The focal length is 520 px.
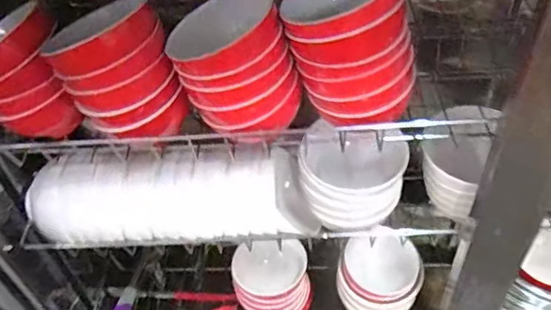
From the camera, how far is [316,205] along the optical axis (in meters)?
0.601

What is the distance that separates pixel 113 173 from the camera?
0.601 m

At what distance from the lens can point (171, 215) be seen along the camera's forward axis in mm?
609

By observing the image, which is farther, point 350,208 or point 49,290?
point 49,290

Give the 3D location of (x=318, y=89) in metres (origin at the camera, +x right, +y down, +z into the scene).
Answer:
(0.042, -0.064, 0.507)

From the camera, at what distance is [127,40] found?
18.52 inches

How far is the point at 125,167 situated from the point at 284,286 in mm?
315

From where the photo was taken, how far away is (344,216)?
610 millimetres

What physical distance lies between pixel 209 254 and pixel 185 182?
31.0cm

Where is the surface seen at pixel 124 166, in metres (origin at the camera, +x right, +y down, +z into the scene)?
(-0.176, 0.013, 0.604)

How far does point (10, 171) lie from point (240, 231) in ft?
0.933

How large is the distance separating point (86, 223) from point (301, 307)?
35.9 cm

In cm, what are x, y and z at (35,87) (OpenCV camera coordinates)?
(-23.6, -6.7, 51.0)

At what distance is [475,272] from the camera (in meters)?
0.612

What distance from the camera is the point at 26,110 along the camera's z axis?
515 millimetres

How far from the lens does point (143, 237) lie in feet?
2.019

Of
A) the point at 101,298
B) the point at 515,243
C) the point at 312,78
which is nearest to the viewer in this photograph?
the point at 312,78

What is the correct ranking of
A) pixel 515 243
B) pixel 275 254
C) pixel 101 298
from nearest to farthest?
pixel 515 243 < pixel 275 254 < pixel 101 298

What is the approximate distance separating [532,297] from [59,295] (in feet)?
2.404

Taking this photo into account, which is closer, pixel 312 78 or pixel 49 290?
pixel 312 78

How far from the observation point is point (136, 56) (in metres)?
0.482

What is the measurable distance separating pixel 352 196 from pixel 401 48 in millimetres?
196
